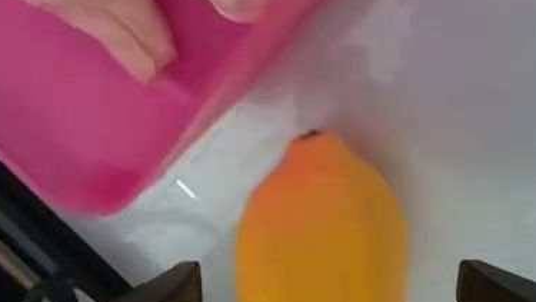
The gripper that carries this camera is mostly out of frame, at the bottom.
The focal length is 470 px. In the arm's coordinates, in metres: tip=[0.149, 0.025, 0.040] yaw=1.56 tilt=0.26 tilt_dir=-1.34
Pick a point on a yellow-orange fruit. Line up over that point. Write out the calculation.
Yellow-orange fruit: at (322, 264)
Where the gripper would land: (332, 276)
Error right in the image: about -0.003 m
Error up in the image: about 0.003 m
Image right, in the arm's axes = (cos(yaw), sin(yaw)) = (cos(1.56), sin(1.56)) = (0.011, 1.000)
Image up, in the arm's axes = (-sin(yaw), cos(yaw)) = (-1.000, 0.011)
Move = error right * image right + error up * image up = -0.003 * (0.011, 1.000) + 0.003 * (-1.000, 0.011) = (-0.003, -0.003) m
Goal = tip + move = (0.149, 0.025) + (-0.003, -0.003) = (0.146, 0.022) m
Distance to move = sqrt((-0.003)^2 + (-0.003)^2) = 0.004 m
Lined up before moving (within 0.02 m)? 0.004 < 0.02, so yes
